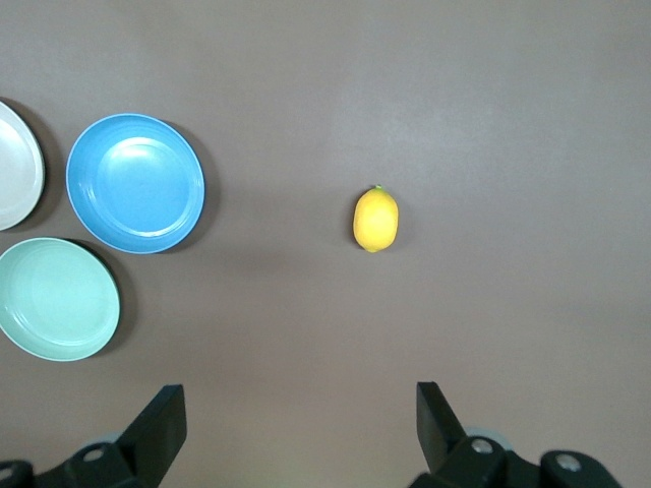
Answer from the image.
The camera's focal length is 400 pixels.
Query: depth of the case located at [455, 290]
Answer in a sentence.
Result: I can't tell, because I don't see any case.
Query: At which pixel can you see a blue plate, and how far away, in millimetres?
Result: [134, 183], 570 millimeters
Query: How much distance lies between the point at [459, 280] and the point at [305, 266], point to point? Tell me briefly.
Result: About 234 millimeters.
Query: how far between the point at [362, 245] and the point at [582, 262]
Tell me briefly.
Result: ~339 millimeters
